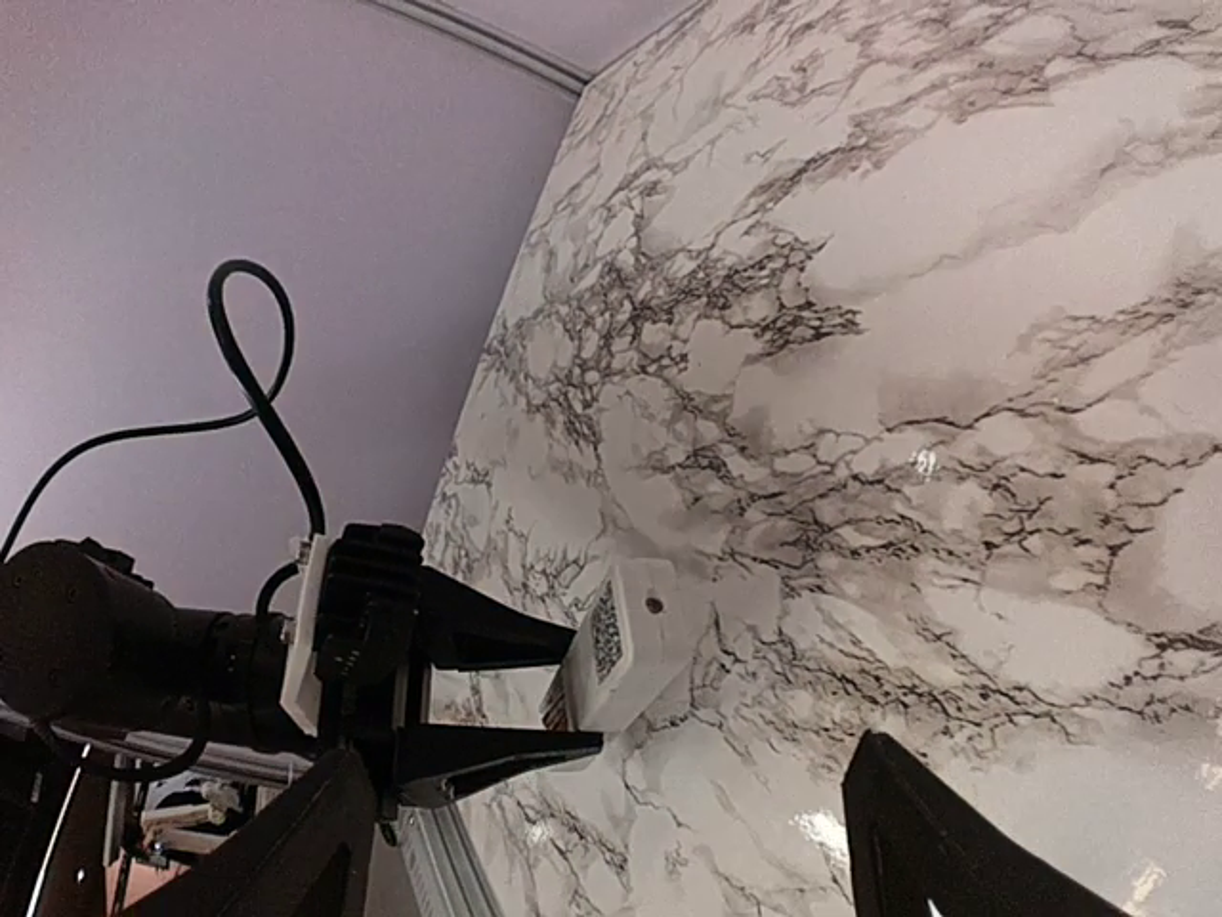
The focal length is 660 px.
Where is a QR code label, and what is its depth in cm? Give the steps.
Pixel: (608, 640)
Endpoints: (603, 593), (610, 673)
Span in pixels = √((610 - 603)² + (673 - 593)²) = 80 px
Real span ≈ 2.6 cm
Depth = focal length · real span / span in pixels = 660 · 2.6 / 80 = 21.4 cm
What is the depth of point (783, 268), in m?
0.30
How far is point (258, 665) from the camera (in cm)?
21.7
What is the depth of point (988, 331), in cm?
19.3
